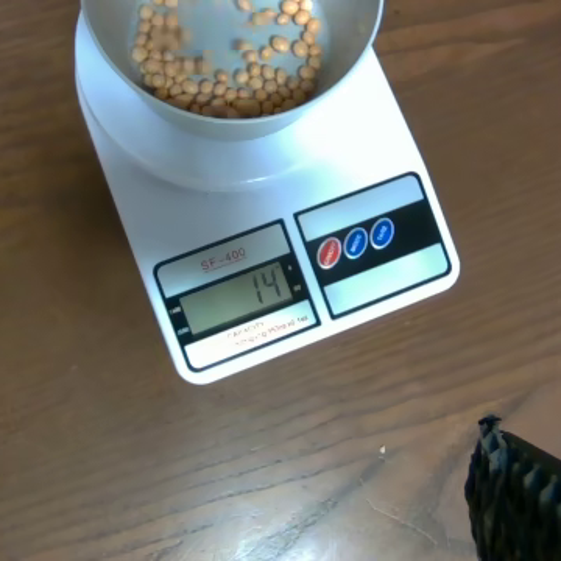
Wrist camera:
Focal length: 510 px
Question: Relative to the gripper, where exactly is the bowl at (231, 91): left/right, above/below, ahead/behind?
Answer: right 0 cm, up 5 cm, forward 17 cm

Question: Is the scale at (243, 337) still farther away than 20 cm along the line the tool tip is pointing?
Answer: no

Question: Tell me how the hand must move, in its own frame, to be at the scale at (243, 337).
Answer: right 1 cm, down 6 cm, forward 14 cm

